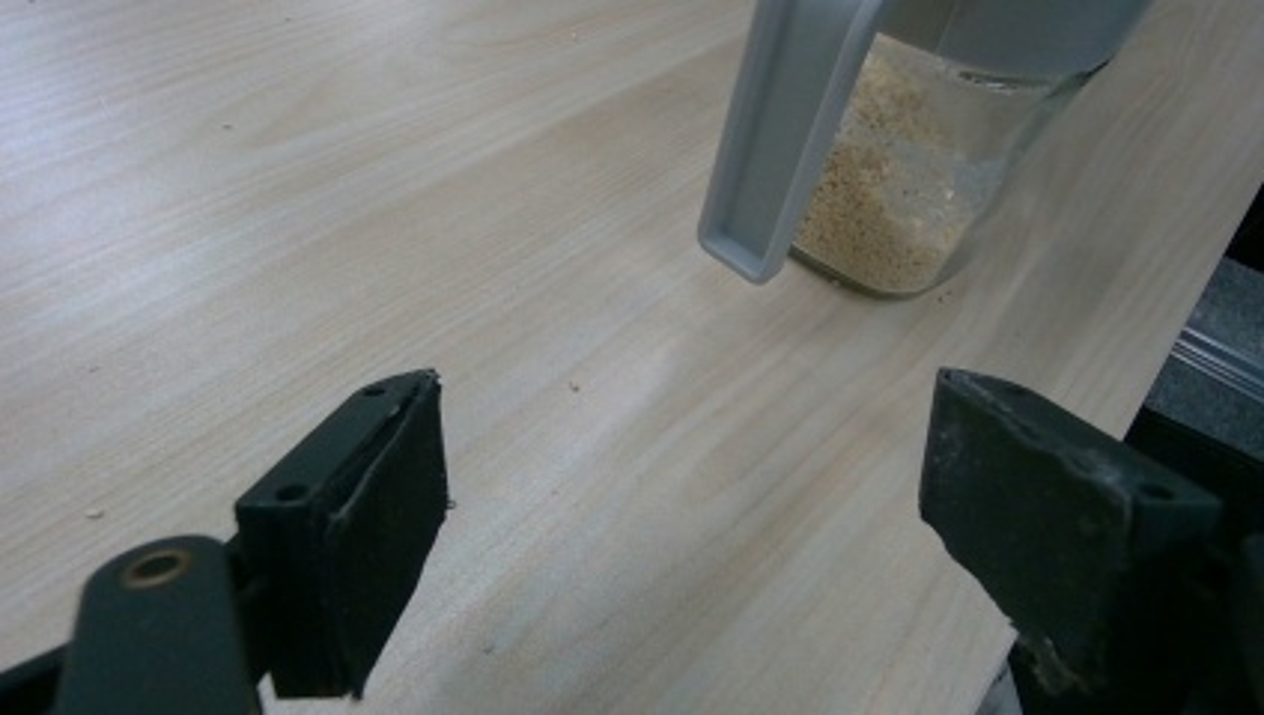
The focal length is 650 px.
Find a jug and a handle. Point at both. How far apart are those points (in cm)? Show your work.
Jug: at (863, 162), depth ≈ 15.6 cm
Handle: at (809, 40), depth ≈ 11.7 cm
Offset across the image ≈ 2.6 cm
Depth offset = 15.6 - 11.7 = 3.9 cm
Total distance = √(offset across the image² + depth offset²) = √(2.6² + 3.9²) = 4.7 cm
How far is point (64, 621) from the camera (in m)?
0.11
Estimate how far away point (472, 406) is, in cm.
15.2
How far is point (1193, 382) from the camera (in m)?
1.05
